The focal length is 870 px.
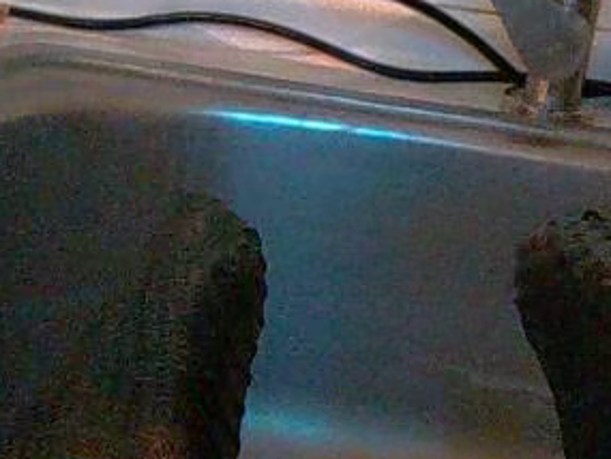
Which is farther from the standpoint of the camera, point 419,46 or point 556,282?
point 419,46

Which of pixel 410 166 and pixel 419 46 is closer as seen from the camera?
pixel 410 166

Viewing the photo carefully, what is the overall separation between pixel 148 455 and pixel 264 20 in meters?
0.404

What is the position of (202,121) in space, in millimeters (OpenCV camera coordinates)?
(-45, -48, 378)

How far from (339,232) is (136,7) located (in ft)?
0.581

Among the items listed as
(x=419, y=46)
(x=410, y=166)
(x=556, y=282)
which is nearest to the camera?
(x=556, y=282)

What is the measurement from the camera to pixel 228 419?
8.1cm

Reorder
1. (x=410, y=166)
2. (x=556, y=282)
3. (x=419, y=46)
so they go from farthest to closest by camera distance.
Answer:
(x=419, y=46) → (x=410, y=166) → (x=556, y=282)

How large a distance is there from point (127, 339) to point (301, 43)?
1.262 feet

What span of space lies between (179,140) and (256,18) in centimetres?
10.5

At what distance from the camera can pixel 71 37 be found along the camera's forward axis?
437mm

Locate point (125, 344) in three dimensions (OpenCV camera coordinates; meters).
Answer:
(-0.015, 0.010, 0.074)

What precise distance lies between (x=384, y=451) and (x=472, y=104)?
17.1 centimetres

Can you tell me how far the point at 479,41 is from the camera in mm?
420

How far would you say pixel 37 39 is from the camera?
0.428m

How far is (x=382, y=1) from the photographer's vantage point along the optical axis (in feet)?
1.424

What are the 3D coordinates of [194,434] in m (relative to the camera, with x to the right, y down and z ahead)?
(-0.009, 0.016, 0.070)

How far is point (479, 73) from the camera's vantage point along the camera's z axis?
1.414 ft

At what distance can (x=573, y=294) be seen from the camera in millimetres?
90

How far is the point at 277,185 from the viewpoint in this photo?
38.4 centimetres

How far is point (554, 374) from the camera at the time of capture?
9.6 centimetres

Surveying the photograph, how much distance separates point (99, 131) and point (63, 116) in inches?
0.65
